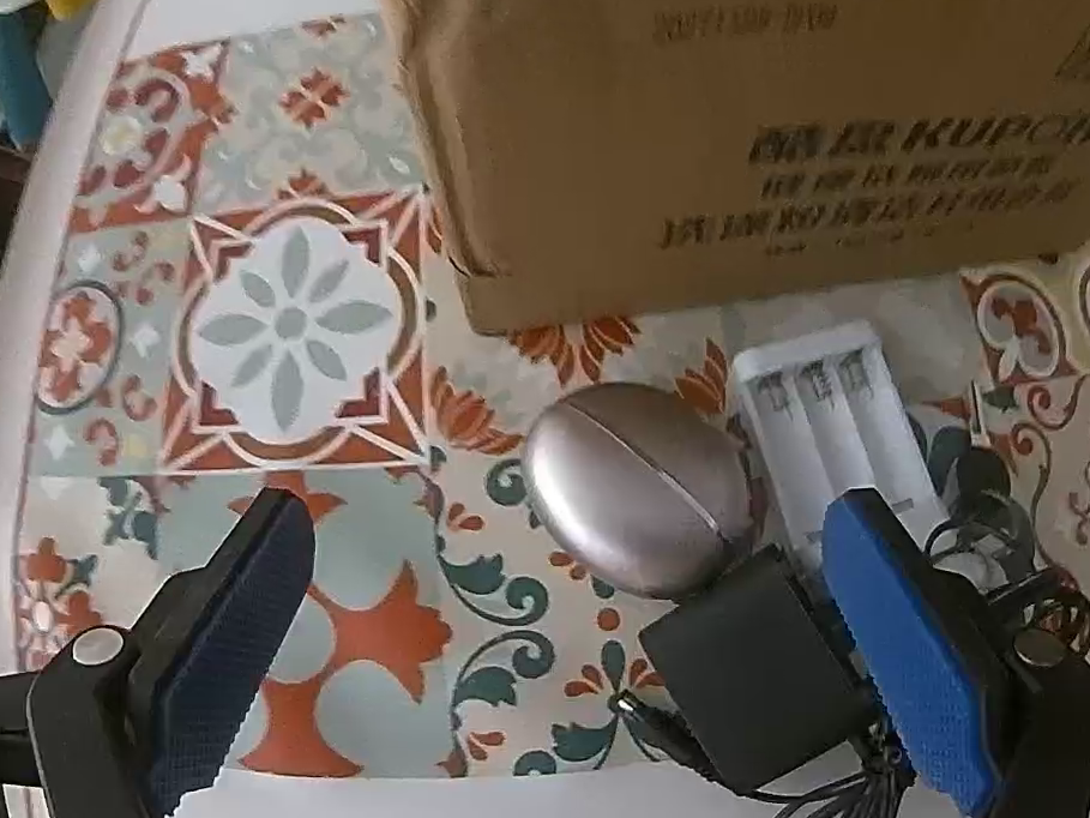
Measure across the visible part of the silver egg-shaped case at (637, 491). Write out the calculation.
Real size: about 5.0 cm
Edge pixels: (581, 562), (700, 412)
Apparent size = sqrt((700 - 581)^2 + (562 - 412)^2) = 191 px
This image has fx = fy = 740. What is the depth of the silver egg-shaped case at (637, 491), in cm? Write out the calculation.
Distance = focal length * real size / apparent size = 740 * 5.0 / 191 = 19.4 cm
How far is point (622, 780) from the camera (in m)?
0.167
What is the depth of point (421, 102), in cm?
12.4
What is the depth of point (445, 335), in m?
0.226
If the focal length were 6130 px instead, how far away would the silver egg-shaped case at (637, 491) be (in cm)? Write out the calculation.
Distance = focal length * real size / apparent size = 6130 * 5.0 / 191 = 160.5 cm
